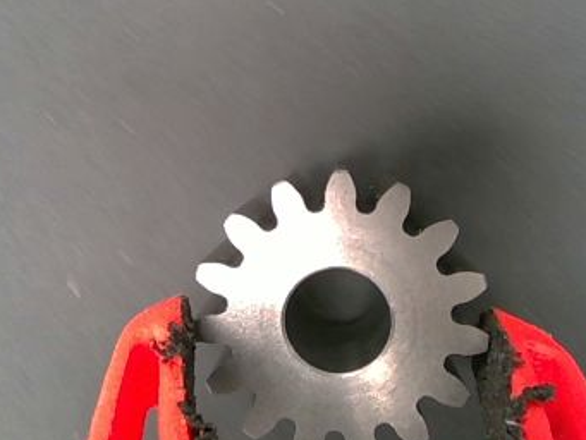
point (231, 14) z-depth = 11.7 centimetres.
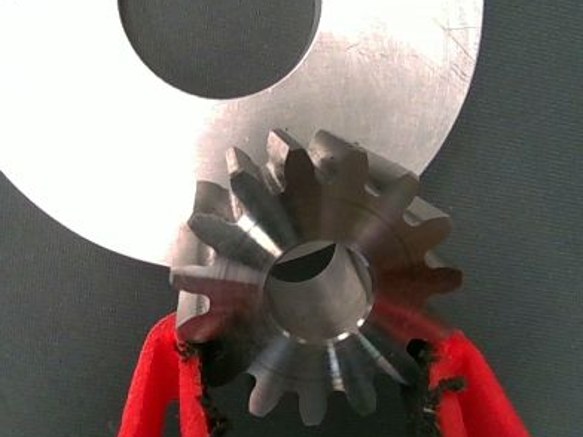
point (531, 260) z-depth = 16.9 centimetres.
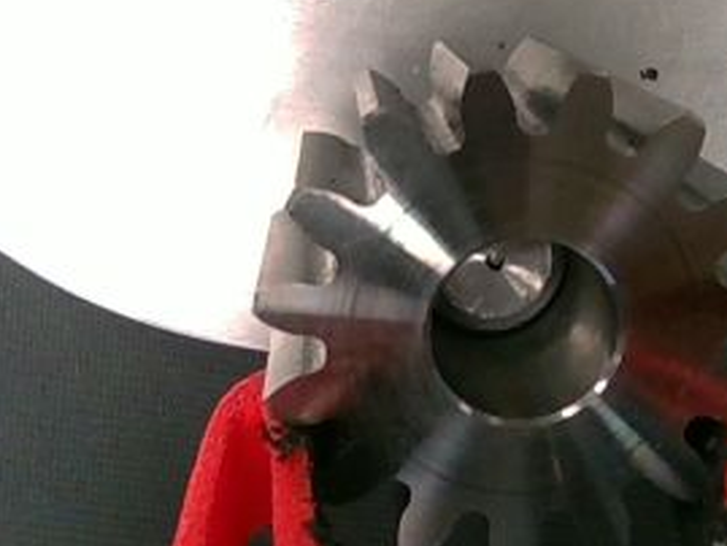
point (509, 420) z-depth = 8.5 centimetres.
